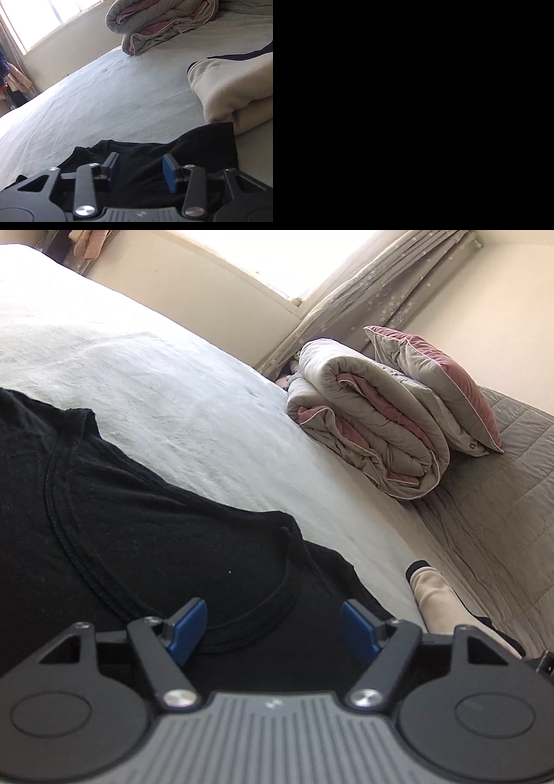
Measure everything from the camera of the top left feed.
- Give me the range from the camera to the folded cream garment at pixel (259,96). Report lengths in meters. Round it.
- 0.18 meters
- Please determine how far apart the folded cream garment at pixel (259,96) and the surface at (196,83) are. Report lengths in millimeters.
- 112 millimeters
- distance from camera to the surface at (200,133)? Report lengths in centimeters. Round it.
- 20 centimeters
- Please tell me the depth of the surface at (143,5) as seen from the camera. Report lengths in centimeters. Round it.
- 69 centimeters
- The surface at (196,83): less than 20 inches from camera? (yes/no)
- yes
